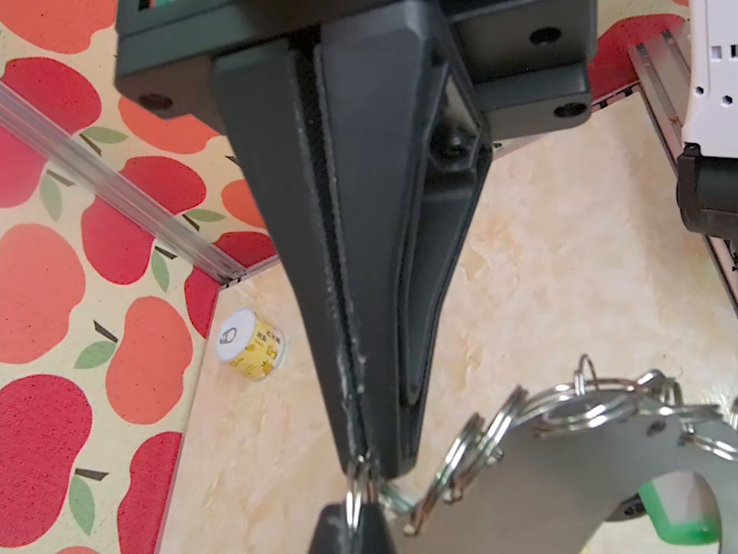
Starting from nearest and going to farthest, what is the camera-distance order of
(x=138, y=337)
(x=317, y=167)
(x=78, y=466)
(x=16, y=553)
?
1. (x=317, y=167)
2. (x=16, y=553)
3. (x=78, y=466)
4. (x=138, y=337)

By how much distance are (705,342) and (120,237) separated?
2.632ft

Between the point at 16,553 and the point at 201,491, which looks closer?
the point at 16,553

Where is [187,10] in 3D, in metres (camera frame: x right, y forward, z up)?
(-0.039, 0.117, 0.054)

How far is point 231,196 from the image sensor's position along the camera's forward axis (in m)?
0.929

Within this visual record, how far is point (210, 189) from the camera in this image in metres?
0.917

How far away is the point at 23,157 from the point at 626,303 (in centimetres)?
80.7

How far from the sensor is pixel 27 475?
718 millimetres

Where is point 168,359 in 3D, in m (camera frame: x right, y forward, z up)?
(-0.319, 0.925, -0.118)

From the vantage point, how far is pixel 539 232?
0.651m

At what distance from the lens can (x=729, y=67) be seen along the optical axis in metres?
0.358

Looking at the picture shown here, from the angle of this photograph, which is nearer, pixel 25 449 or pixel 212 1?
pixel 212 1

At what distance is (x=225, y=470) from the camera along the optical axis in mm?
780

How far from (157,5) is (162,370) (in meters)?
0.856

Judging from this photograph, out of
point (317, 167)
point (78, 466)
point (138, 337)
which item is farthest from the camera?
point (138, 337)

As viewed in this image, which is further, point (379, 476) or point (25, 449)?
point (25, 449)

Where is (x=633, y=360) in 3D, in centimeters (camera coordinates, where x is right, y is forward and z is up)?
(23.1, 52.6, -6.5)

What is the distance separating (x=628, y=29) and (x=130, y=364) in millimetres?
800

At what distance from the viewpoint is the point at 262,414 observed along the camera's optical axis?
0.787m

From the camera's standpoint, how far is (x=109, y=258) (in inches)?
34.93

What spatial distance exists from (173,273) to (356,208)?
36.80 inches

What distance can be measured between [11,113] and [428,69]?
0.872 m

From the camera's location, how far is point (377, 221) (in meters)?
0.106
